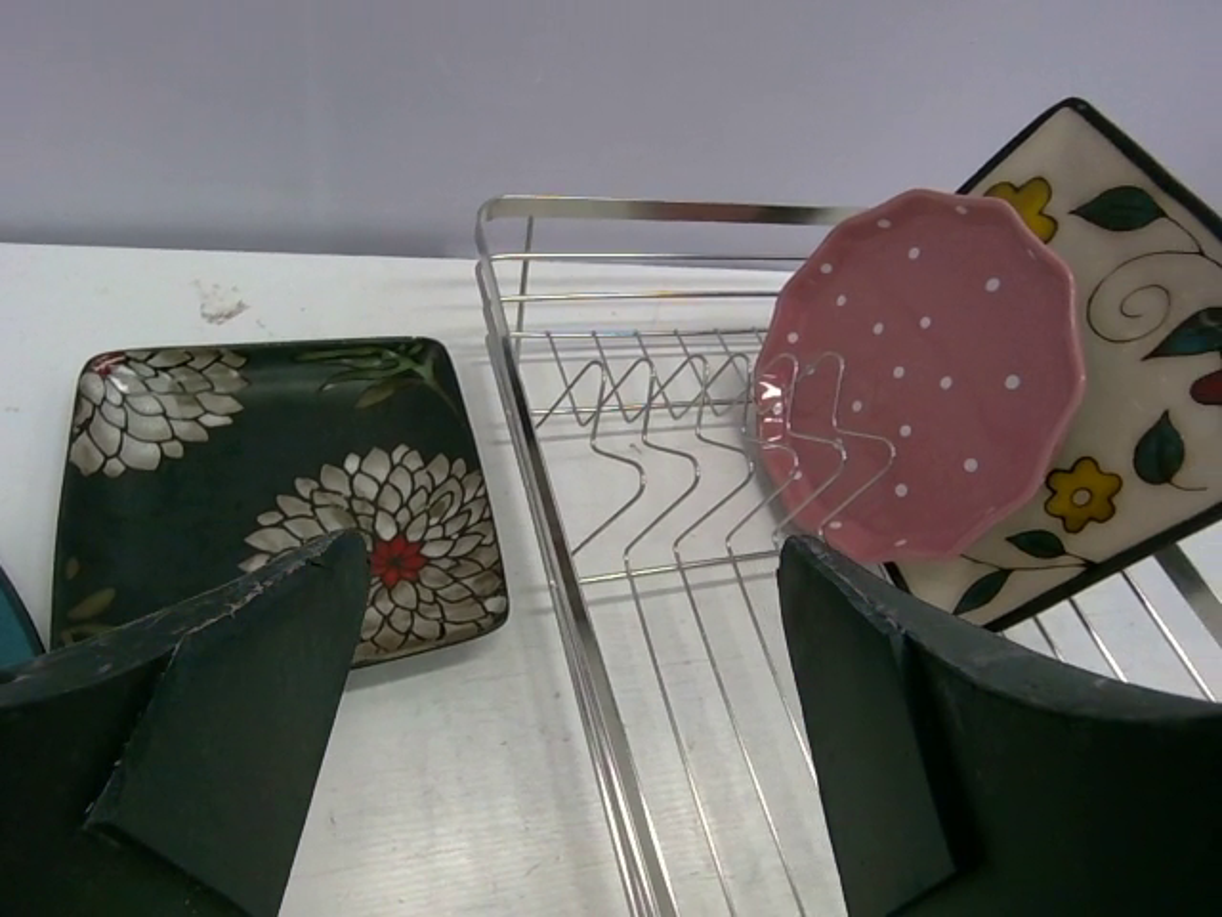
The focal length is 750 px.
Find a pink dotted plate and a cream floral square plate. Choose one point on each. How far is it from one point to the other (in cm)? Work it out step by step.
Pink dotted plate: at (923, 335), depth ~ 39.2 cm
Cream floral square plate: at (1135, 476), depth ~ 32.9 cm
Offset in the image plane ~ 10.0 cm
Depth offset = 39.2 - 32.9 = 6.3 cm
Total distance = sqrt(offset in the image plane**2 + depth offset**2) = sqrt(10.0**2 + 6.3**2) = 11.8 cm
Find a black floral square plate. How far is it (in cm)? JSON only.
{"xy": [218, 457], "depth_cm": 38.7}
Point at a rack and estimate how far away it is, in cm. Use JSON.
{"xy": [621, 367], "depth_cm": 50.4}
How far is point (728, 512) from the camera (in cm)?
45.5
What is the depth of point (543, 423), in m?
0.462
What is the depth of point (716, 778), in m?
0.361
